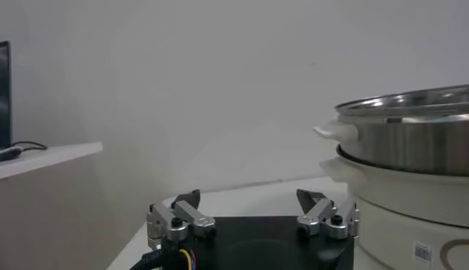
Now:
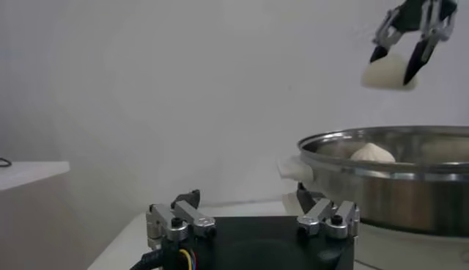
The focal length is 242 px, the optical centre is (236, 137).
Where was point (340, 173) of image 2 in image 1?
[386, 125]
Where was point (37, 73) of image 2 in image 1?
[65, 64]
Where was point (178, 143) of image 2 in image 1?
[202, 126]
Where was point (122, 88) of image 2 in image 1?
[146, 74]
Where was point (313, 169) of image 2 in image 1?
[357, 127]
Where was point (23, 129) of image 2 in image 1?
[54, 119]
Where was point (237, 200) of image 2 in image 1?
[263, 181]
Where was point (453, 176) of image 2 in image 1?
out of view
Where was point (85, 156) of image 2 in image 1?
[113, 143]
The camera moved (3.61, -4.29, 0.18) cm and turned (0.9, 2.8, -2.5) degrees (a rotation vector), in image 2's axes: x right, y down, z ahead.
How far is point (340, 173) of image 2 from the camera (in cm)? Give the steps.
Match in image 1: (386, 125)
Lens distortion: small
Without the rotation = (386, 125) rotated by (-0.9, -2.8, 2.5) degrees = (370, 135)
Parallax in y = 135 - 173 = -38 px
Pixels from centre = 135 - 137 = -2 px
Depth = (focal length · move down - pixels from centre · move ahead) / parallax = (242 · (-4.29) - (-2) · 0.18) / (-38) = (-1038.18 - (-0.36)) / (-38) = -1037.82 / (-38) = 27.3 cm
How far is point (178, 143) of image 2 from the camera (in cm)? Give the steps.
Match in image 1: (202, 126)
Lens distortion: small
Without the rotation = (202, 126) rotated by (-0.9, -2.8, 2.5) degrees = (190, 128)
Parallax in y = 128 - 143 = -15 px
Pixels from centre = 128 - 137 = -9 px
Depth = (focal length · move down - pixels from centre · move ahead) / parallax = (242 · (-4.29) - (-9) · 0.18) / (-15) = (-1038.18 - (-1.62)) / (-15) = -1036.56 / (-15) = 69.1 cm
